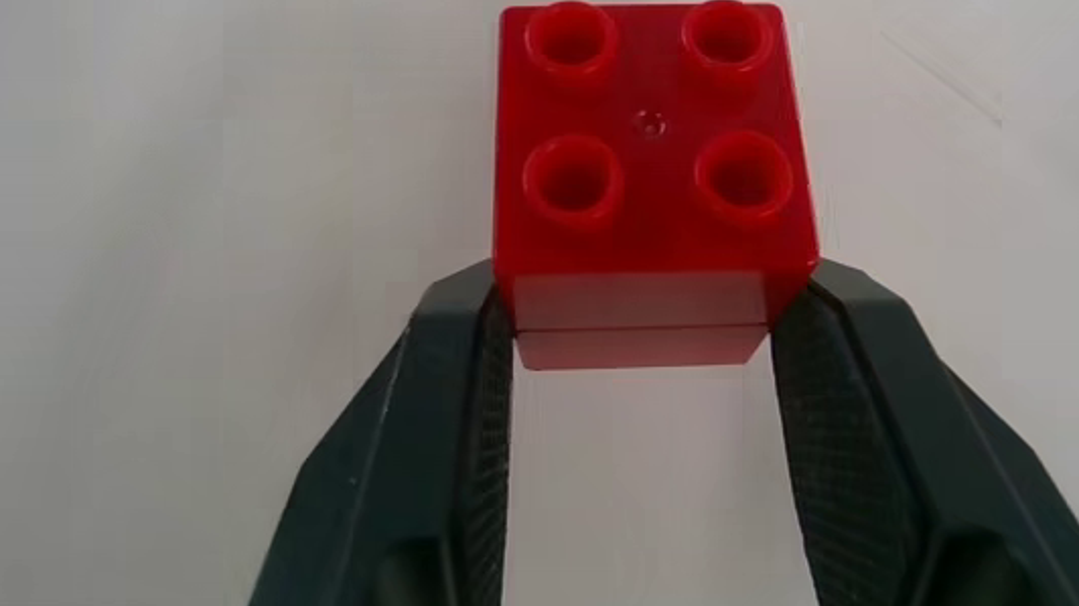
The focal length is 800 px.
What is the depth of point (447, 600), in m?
0.060
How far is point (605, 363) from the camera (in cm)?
10.3
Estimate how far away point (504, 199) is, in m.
0.081
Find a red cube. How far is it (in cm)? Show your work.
Position in the image: (650, 183)
Endpoints: (496, 186), (809, 182)
Apparent span = √((809 - 496)² + (186 - 182)²) = 313 px
Real span ≈ 3.2 cm
Distance = focal length × real span / apparent span = 800 × 3.2 / 313 = 8.2 cm
